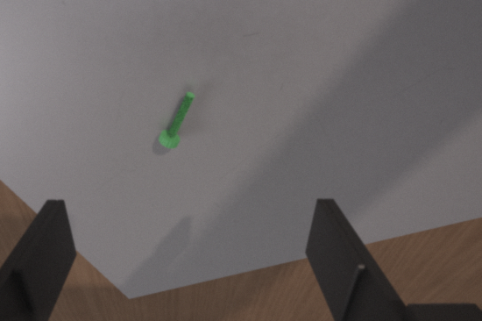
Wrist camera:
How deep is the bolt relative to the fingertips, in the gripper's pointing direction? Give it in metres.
About 0.057 m
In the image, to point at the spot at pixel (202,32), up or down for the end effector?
Up
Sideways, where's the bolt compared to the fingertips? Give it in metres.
0.009 m to the left
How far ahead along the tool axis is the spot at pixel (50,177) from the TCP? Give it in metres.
About 0.069 m
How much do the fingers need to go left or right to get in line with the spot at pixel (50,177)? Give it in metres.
0.076 m to the left
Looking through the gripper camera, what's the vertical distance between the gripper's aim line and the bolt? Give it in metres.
0.008 m up
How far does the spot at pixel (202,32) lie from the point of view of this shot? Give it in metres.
About 0.126 m
